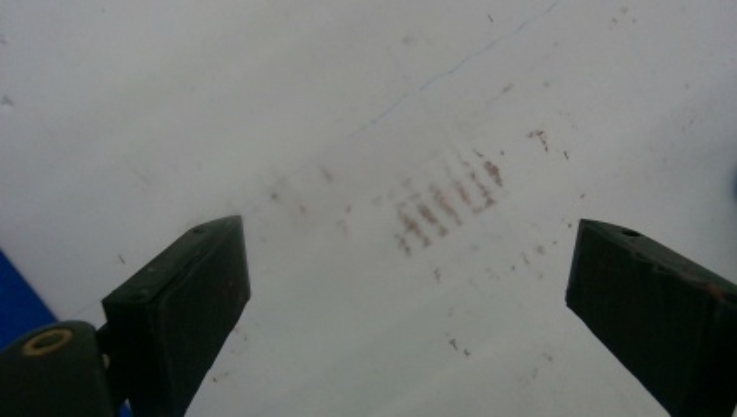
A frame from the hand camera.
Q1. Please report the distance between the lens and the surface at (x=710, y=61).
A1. 0.214 m.

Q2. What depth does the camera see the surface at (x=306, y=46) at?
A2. 0.193 m.

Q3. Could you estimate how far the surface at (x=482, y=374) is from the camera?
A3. 0.223 m.

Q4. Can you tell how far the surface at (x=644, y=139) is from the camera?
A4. 0.216 m.

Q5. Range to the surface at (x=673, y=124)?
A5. 0.216 m.

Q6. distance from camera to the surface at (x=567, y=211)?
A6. 0.216 m.

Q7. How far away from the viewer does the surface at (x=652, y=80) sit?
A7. 0.212 m.

